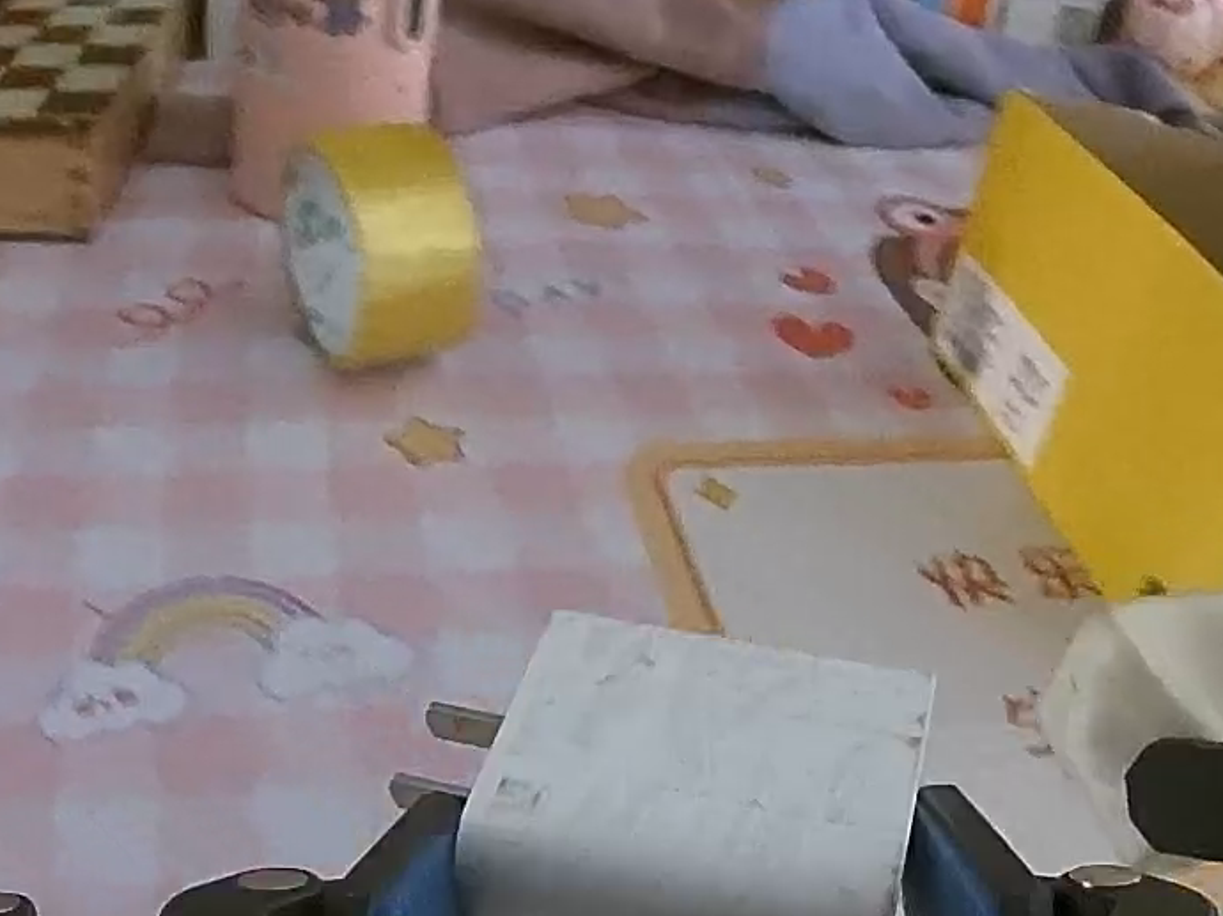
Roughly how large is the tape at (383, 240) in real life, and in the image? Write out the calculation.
Actual span ≈ 8.2 cm
Edges: (356, 126), (407, 360)
Span in the image = √((407 − 356)² + (360 − 126)²) = 239 px
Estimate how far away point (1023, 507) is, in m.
0.469
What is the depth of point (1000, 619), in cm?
41.8
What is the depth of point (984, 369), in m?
0.508
